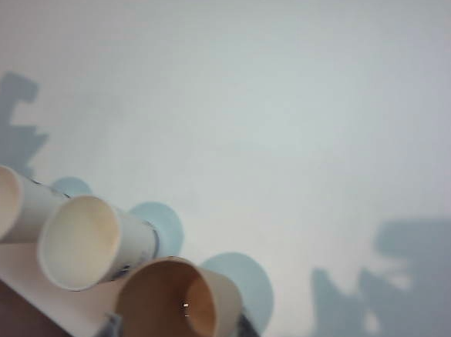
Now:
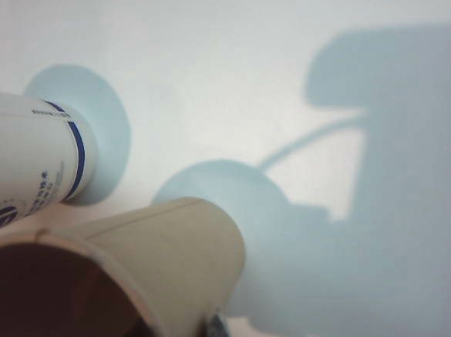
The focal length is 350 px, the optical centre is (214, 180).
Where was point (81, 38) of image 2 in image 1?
[162, 190]
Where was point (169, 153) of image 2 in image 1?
[203, 248]
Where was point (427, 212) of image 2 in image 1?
[332, 278]
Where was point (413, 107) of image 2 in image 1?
[320, 227]
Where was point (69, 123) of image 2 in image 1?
[153, 230]
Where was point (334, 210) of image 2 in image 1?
[289, 278]
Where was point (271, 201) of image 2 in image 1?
[257, 274]
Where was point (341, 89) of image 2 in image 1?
[288, 218]
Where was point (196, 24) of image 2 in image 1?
[222, 187]
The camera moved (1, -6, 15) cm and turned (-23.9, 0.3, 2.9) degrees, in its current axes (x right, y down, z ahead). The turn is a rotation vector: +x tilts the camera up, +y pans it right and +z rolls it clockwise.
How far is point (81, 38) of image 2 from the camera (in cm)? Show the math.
Match in image 1: (162, 190)
Lens distortion: small
Corrected for the turn = (162, 190) rotated by (23.9, -0.3, -2.9) degrees = (153, 40)
Parallax in x = 153 - 81 = 72 px
Pixels from centre = 153 - 214 = -61 px
Depth = (focal length * move right - pixels from centre * move ahead) / parallax = (350 * 1 - (-61) * 15) / 72 = (350 - (-915)) / 72 = 1265 / 72 = 17.6 cm
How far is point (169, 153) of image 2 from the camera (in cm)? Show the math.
Match in image 1: (203, 248)
Lens distortion: small
Corrected for the turn = (203, 248) rotated by (23.9, -0.3, -2.9) degrees = (201, 100)
Parallax in y = 100 - 153 = -53 px
Pixels from centre = 100 - 180 = -80 px
Depth = (focal length * move down - pixels from centre * move ahead) / parallax = (350 * (-6) - (-80) * 15) / (-53) = (-2100 - (-1200)) / (-53) = -900 / (-53) = 17.0 cm
